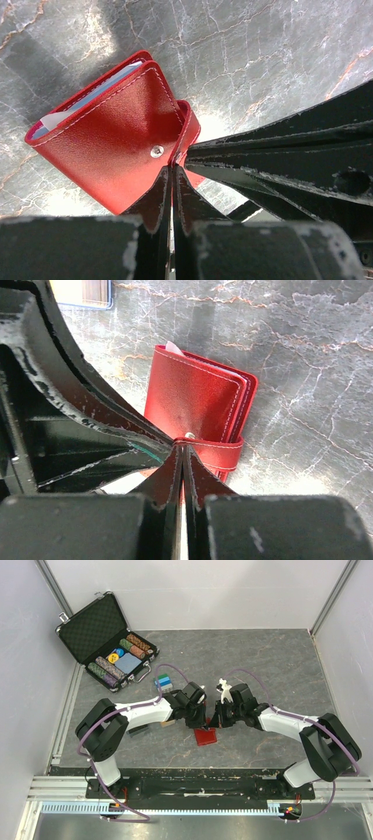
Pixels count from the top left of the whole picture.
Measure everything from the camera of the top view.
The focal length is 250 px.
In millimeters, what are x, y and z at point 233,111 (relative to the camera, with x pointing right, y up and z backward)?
(37, 22, -203)

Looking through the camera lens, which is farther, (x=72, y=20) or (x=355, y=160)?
(x=72, y=20)

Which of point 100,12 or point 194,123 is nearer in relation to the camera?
point 100,12

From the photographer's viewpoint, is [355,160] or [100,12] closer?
[355,160]

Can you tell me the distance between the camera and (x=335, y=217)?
108 millimetres

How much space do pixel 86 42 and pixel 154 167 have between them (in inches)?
2.97

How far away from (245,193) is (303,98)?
0.157m

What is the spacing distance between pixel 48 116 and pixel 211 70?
0.105 metres

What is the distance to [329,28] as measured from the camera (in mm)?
218

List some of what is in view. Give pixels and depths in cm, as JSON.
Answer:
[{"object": "table", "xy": [274, 46], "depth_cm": 19.3}, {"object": "card holder", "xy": [111, 136], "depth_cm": 12.7}]

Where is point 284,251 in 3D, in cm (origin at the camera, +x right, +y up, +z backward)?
(1.2, -1.4, -3.1)

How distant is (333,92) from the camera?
0.272 meters

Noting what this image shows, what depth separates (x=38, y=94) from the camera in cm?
12.0

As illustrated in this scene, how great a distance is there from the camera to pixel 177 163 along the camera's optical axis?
0.466 feet

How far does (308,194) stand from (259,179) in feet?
0.069

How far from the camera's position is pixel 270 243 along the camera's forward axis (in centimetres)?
3.2

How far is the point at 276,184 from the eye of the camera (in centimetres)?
11.1

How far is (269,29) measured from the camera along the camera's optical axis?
181 mm
